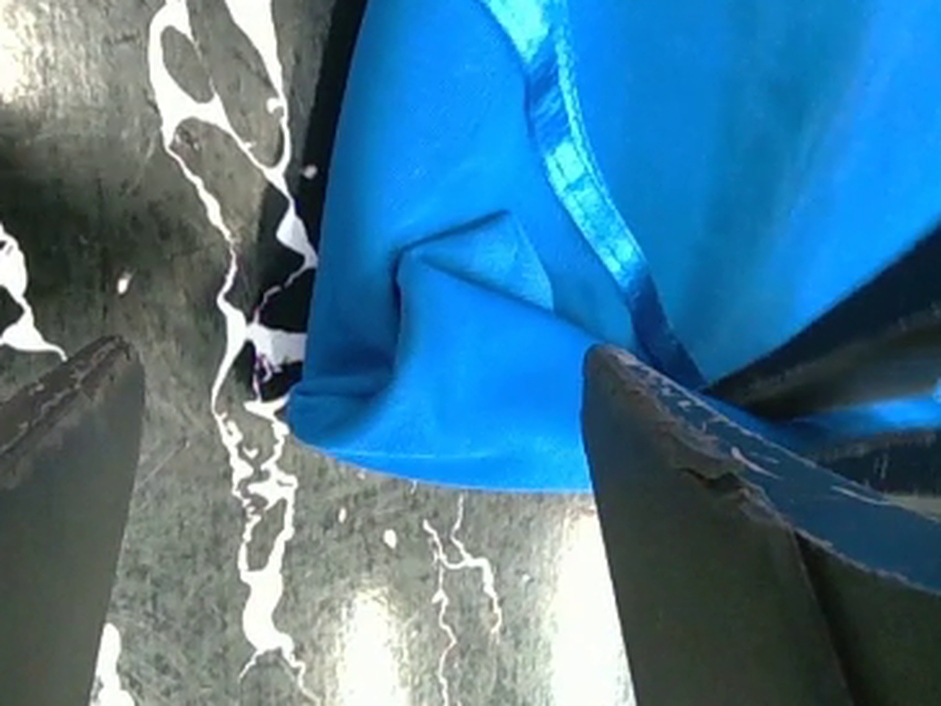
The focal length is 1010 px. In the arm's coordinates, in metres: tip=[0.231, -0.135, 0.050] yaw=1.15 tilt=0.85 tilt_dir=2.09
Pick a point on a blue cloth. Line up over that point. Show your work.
Blue cloth: pixel (668, 81)
Spot straight below the gripper: (240, 303)
Error right in the image ≈ 0.107 m
Error up in the image ≈ 0.038 m
Image right, in the arm's axes = (cos(yaw), sin(yaw)) = (cos(1.15), sin(1.15)) = (0.408, 0.913)
Image up, in the arm's axes = (-sin(yaw), cos(yaw)) = (-0.913, 0.408)
Move = error right × image right + error up × image up = 0.107 × (0.408, 0.913) + 0.038 × (-0.913, 0.408) = (0.009, 0.113) m
New position = tip + move = (0.231, -0.135) + (0.009, 0.113) = (0.240, -0.022) m
Distance to move = √(0.009² + 0.113²) = 0.113 m
Lined up already (within 0.02 m)? 0.113 ≥ 0.02, so no
